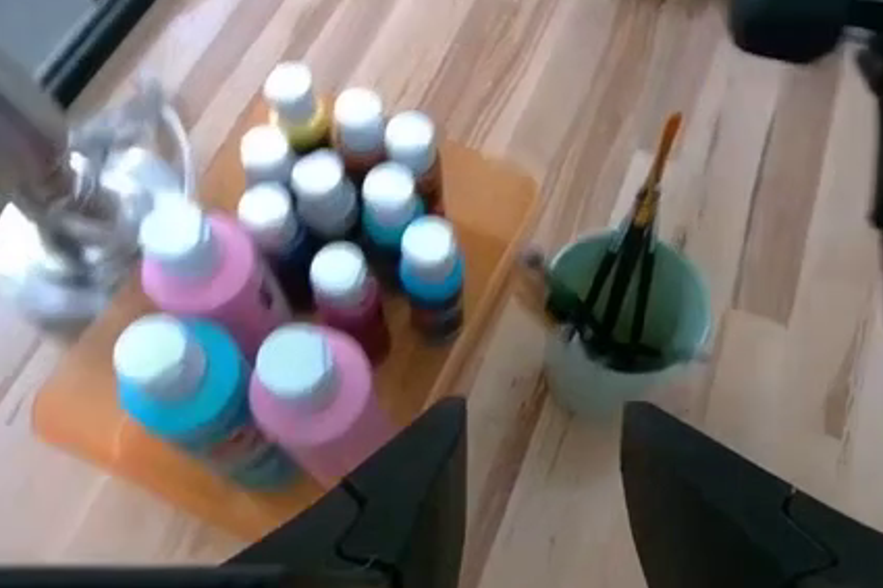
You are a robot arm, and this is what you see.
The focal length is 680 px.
As pictured, is the orange tray at (84, 422) to the left or the right of the gripper fingers? left
Measured against the orange tray at (84, 422), does the cup at (591, 389) sit left or right in the frame? right
